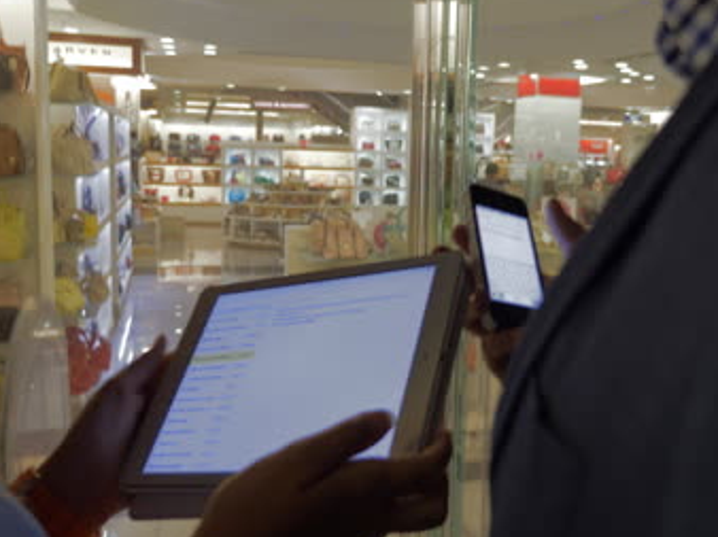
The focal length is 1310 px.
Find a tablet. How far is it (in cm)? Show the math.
Location: (296, 372)
Endpoints: (122, 478), (466, 287)
Size in pixels = sqrt((466 - 122)^2 + (478 - 287)^2) = 393 px
Real size ≈ 26.0 cm
Distance = focal length * real size / size in pixels = 1310 * 26.0 / 393 = 86.7 cm
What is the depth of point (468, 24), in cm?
122.6
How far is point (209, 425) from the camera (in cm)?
86.6
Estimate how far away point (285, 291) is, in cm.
90.8
